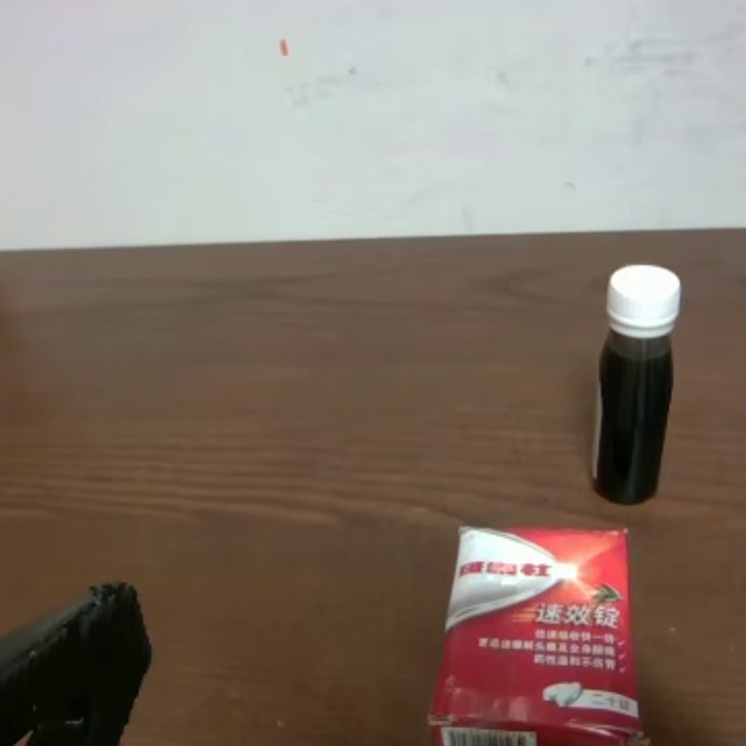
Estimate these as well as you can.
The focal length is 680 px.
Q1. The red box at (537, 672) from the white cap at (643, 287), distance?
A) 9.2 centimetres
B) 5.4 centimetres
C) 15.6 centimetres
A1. C

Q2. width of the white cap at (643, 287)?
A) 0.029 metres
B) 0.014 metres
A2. A

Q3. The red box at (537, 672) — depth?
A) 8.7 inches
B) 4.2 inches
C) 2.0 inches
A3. A

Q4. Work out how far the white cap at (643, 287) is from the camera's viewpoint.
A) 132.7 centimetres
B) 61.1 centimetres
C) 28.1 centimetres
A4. C

